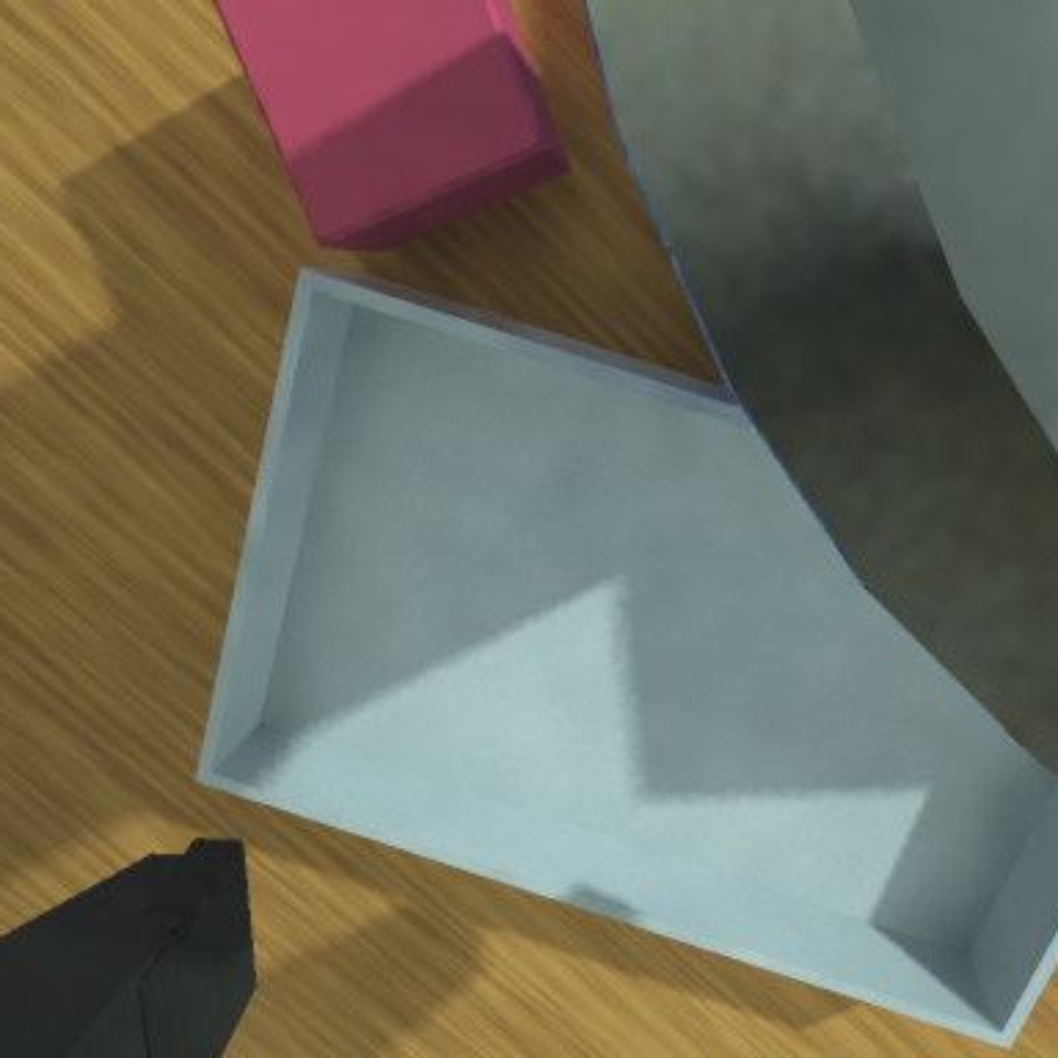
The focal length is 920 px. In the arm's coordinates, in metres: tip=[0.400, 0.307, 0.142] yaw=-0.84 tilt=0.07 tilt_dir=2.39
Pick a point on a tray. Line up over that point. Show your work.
Tray: pixel (621, 668)
Going straight down, the gripper lands at: (693, 670)
Offset right in the picture ≈ -0.011 m
Offset up in the picture ≈ 0.001 m
Picture right, in the arm's axes = (cos(yaw), sin(yaw)) = (cos(-0.84), sin(-0.84)) = (0.667, -0.745)
Picture up, in the arm's axes = (-sin(yaw), cos(yaw)) = (0.745, 0.667)
Move = offset right × picture right + offset up × picture up = -0.011 × (0.667, -0.745) + 0.001 × (0.745, 0.667) = (-0.007, 0.009) m
Goal = tip + move = (0.400, 0.307) + (-0.007, 0.009) = (0.393, 0.316) m
Length of the move = √((-0.007)² + 0.009²) = 0.011 m
Lined up before the move (within 0.02 m)? 0.011 < 0.02, so yes
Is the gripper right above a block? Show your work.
Block: pixel (395, 111)
Going straight down, the gripper lands at: (693, 670)
Offset right in the picture ≈ -0.038 m
Offset up in the picture ≈ 0.079 m
Picture right, in the arm's axes = (cos(yaw), sin(yaw)) = (cos(-0.84), sin(-0.84)) = (0.667, -0.745)
Picture up, in the arm's axes = (-sin(yaw), cos(yaw)) = (0.745, 0.667)
Move = offset right × picture right + offset up × picture up = -0.038 × (0.667, -0.745) + 0.079 × (0.745, 0.667) = (0.034, 0.081) m
Goal = tip + move = (0.400, 0.307) + (0.034, 0.081) = (0.434, 0.388) m
Length of the move = √(0.034² + 0.081²) = 0.088 m
Lined up (within 0.02 m)? 0.088 ≥ 0.02, so no
